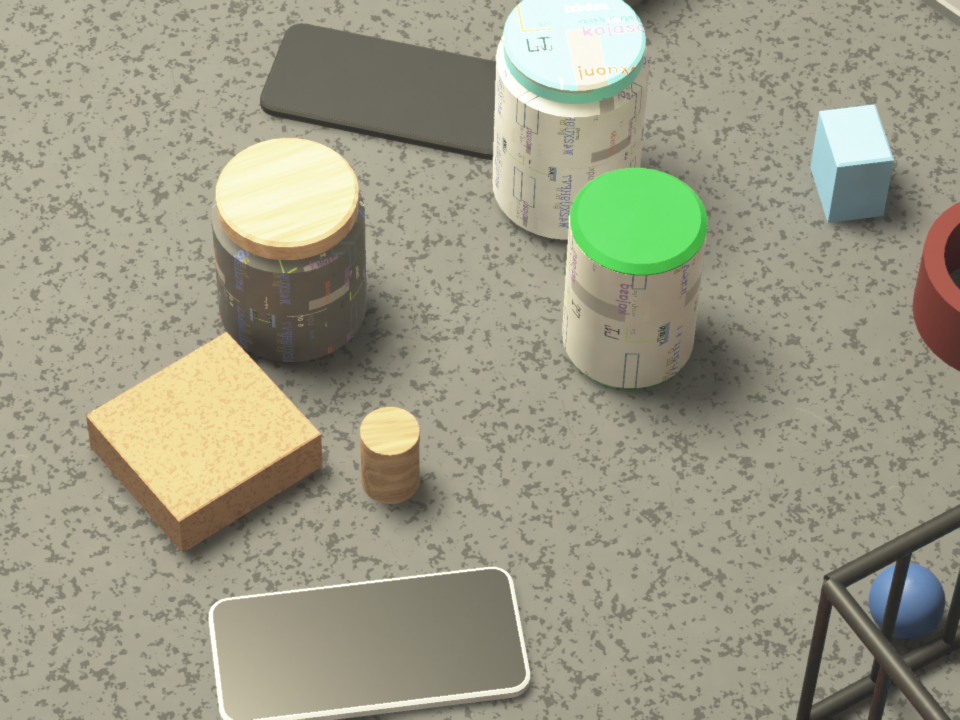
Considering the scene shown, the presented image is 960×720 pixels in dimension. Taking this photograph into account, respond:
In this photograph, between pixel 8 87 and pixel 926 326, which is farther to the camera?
pixel 8 87

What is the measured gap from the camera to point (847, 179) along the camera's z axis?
1758 millimetres

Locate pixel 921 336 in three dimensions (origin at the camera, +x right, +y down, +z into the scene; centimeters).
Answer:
(24.9, -1.3, 173.9)

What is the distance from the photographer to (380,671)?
5.221 ft

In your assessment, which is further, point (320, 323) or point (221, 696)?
point (320, 323)

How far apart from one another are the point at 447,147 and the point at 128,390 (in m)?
0.26

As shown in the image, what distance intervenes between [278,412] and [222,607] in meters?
0.12

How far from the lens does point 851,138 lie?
5.769 feet

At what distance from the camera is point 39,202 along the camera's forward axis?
178.7 centimetres

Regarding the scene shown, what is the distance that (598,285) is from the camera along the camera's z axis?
1645 millimetres

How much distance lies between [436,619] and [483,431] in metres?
0.13

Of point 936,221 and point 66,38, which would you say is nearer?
point 936,221

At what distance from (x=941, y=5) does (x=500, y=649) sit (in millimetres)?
537

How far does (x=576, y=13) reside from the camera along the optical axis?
170.5cm

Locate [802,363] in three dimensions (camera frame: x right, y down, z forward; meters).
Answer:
(0.181, 0.002, 1.727)

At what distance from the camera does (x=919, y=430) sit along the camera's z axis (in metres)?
1.70

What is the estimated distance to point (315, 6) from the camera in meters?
1.89

